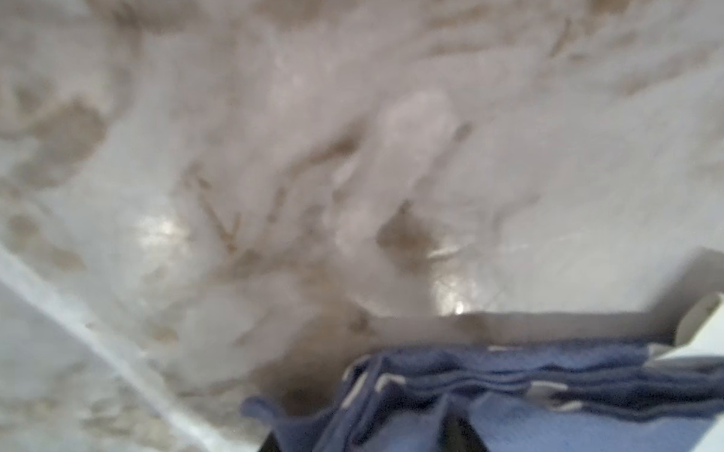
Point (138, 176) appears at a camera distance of 6.2 cm.
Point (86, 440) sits 9.0 cm from the camera.
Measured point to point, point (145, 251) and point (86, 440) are 5.0 cm apart.
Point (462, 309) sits 8.3 cm from the camera.
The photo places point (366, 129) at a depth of 6.2 cm.
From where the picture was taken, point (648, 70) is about 6.2 cm away.
